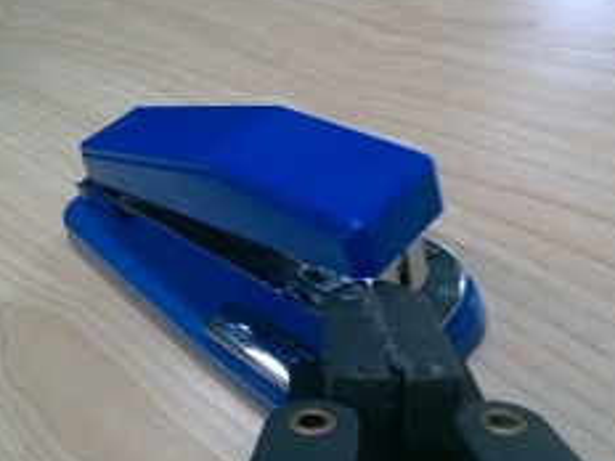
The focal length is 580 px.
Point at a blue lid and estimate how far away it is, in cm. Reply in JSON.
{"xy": [282, 176], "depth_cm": 9.8}
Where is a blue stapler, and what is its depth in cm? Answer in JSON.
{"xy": [245, 207], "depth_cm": 10.5}
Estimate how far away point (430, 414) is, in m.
0.08
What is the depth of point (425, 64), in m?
0.23
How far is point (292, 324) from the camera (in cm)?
12.8
